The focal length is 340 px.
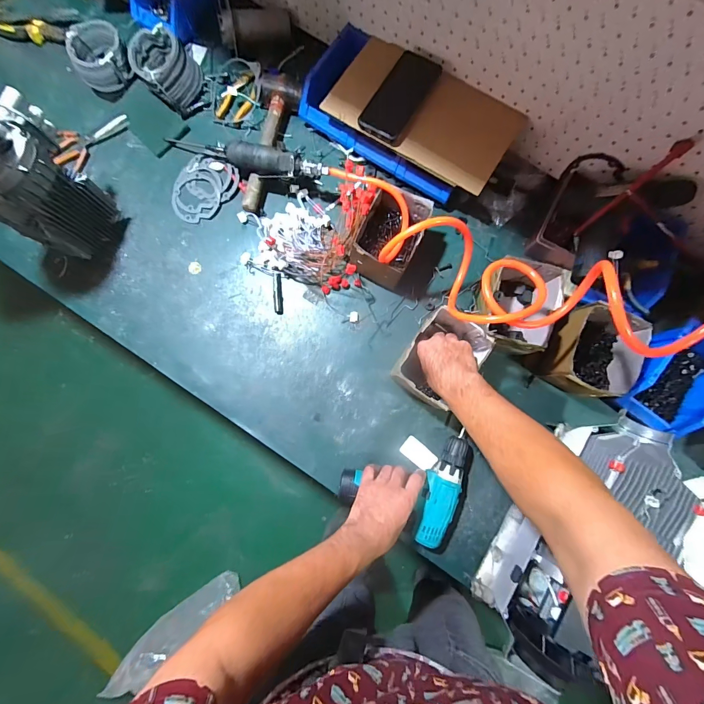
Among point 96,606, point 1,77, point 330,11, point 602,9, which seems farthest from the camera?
point 96,606

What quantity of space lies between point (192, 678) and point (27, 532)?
1567 mm

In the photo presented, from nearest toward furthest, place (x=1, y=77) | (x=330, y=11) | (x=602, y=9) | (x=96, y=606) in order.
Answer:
(x=602, y=9), (x=330, y=11), (x=1, y=77), (x=96, y=606)

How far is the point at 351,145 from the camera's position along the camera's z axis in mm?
668

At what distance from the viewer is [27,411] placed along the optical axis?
52.88 inches

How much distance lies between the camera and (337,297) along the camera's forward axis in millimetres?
665

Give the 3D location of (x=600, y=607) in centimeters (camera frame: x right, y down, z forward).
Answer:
(17.1, 17.6, 23.6)

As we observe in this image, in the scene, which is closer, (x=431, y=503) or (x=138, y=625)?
(x=431, y=503)

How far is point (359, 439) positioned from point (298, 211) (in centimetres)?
45.3

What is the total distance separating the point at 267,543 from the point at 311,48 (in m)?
1.505

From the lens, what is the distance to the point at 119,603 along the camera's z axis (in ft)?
4.200

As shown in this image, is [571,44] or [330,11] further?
[330,11]

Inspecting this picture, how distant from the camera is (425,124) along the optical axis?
0.614 meters

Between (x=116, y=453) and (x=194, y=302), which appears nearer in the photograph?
(x=194, y=302)

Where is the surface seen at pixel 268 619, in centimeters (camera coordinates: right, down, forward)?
(-8.2, 26.2, 33.6)

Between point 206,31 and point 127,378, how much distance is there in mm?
1187

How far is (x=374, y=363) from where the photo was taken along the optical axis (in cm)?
64.7

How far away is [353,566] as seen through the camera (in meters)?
0.443

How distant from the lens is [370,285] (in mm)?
663

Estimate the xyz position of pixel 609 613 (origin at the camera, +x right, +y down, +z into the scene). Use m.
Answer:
(0.172, 0.174, 0.228)

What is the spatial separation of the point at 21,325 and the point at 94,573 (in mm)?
1045

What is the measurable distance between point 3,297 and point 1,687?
1.483m

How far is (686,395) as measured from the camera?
611 mm
